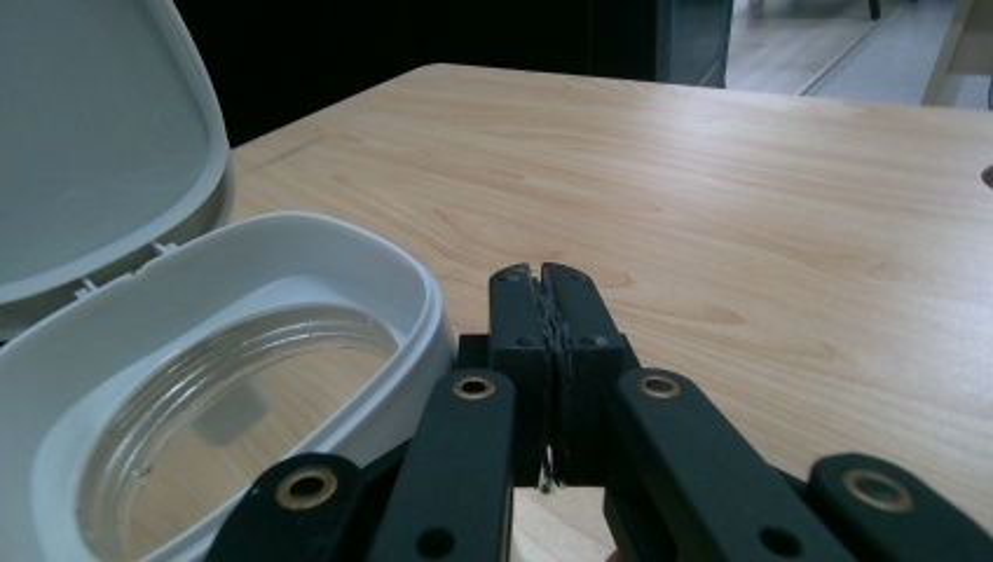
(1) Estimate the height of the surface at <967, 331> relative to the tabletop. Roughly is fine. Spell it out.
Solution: zero millimetres
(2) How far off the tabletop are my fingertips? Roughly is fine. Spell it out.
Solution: eighty millimetres
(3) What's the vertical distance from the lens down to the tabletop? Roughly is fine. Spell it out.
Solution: one hundred fifty-five millimetres
